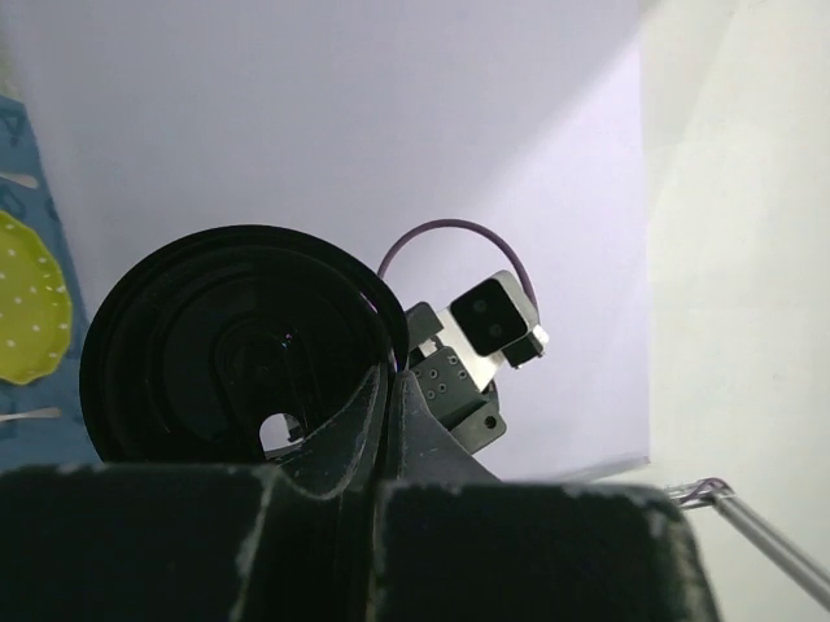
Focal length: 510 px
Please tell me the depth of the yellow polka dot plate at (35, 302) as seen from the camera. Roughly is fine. It's roughly 24 inches from the lens.
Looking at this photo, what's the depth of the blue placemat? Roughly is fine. It's roughly 24 inches from the lens.
